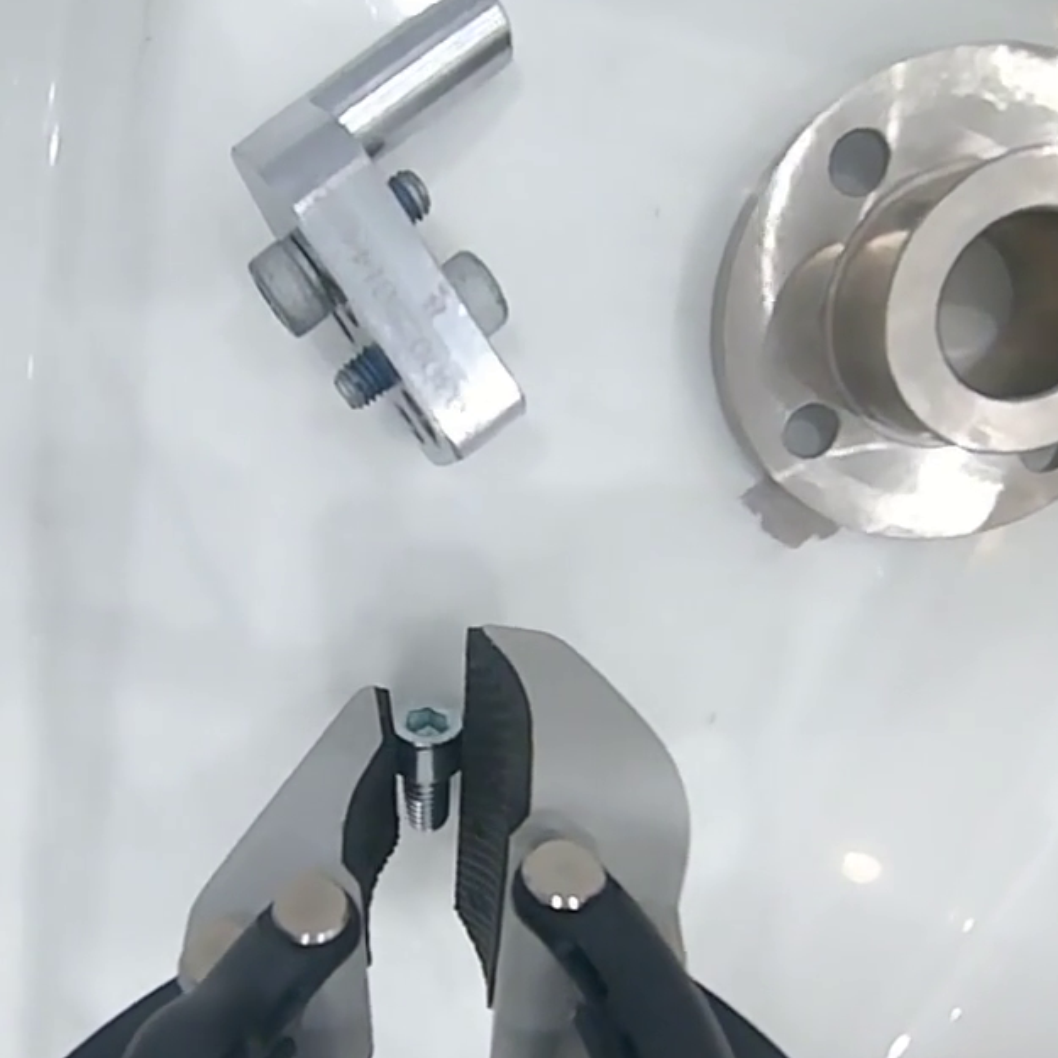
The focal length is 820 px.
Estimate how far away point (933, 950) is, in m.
0.18
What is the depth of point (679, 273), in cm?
13.1
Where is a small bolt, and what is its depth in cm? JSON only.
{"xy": [430, 730], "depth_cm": 12.1}
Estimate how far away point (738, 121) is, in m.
0.12
